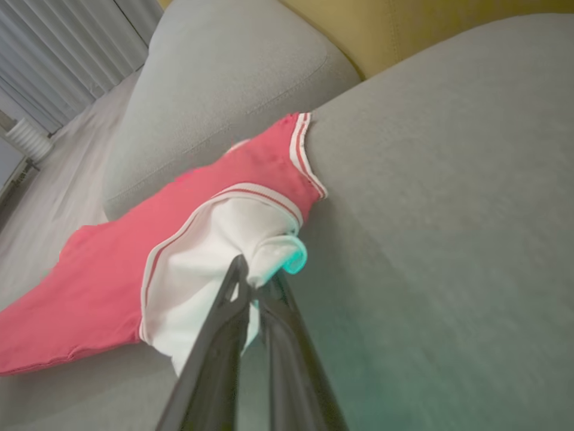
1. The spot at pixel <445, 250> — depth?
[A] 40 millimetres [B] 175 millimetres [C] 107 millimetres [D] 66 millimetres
B
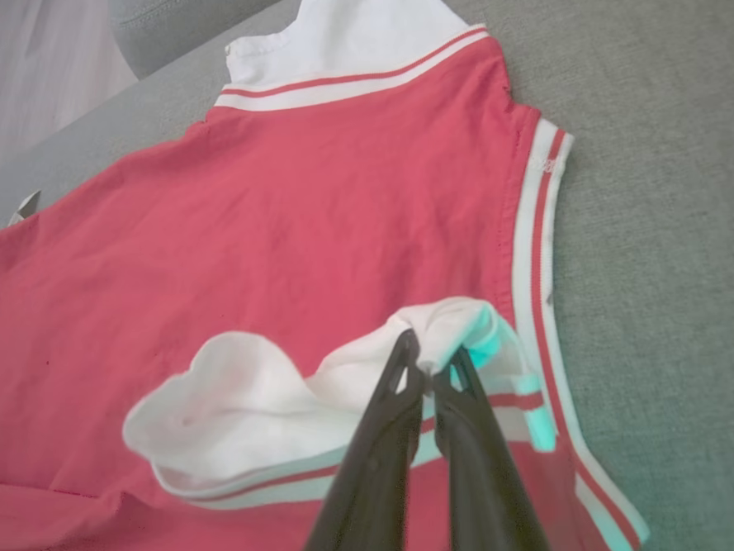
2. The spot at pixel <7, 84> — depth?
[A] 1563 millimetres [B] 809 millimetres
A
